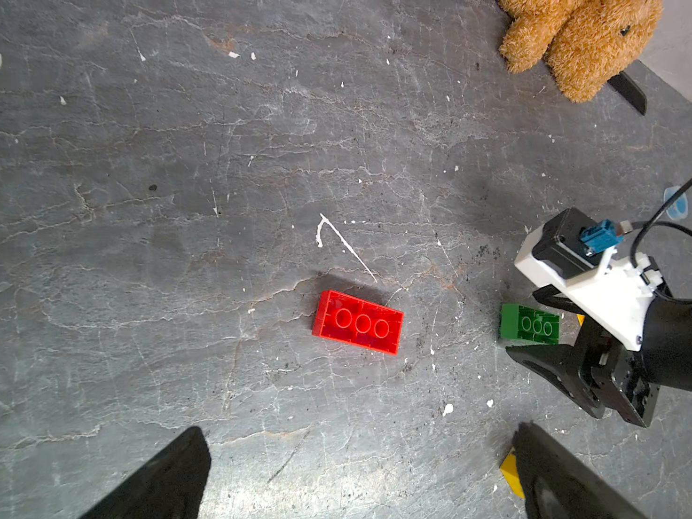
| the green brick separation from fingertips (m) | 0.264 |
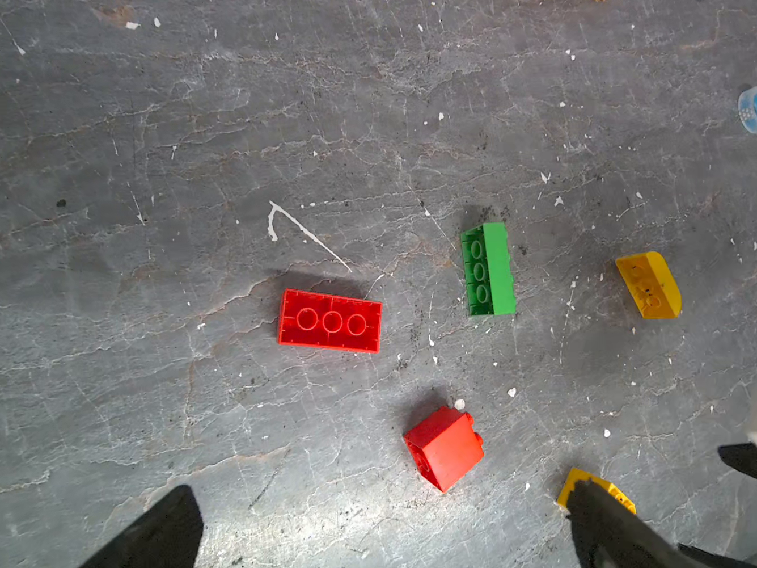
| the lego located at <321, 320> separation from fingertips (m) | 0.152 |
